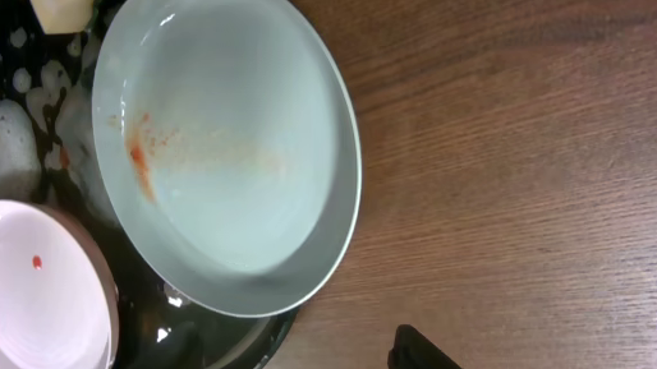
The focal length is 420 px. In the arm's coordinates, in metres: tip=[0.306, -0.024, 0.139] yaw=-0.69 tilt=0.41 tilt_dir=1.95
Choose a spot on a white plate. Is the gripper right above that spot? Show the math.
White plate: pixel (228, 147)
Where the gripper would land: (391, 198)
Offset right in the image ~ -0.100 m
Offset up in the image ~ 0.024 m
Image right, in the arm's axes = (cos(yaw), sin(yaw)) = (cos(-0.69), sin(-0.69)) = (0.771, -0.637)
Image up, in the arm's axes = (-sin(yaw), cos(yaw)) = (0.637, 0.771)
Move = offset right * image right + offset up * image up = -0.100 * (0.771, -0.637) + 0.024 * (0.637, 0.771) = (-0.062, 0.082) m
Target = tip + move = (0.306, -0.024) + (-0.062, 0.082) = (0.244, 0.058) m
Distance to move = sqrt((-0.062)**2 + 0.082**2) = 0.103 m
Lined up (within 0.02 m)? 0.103 >= 0.02, so no
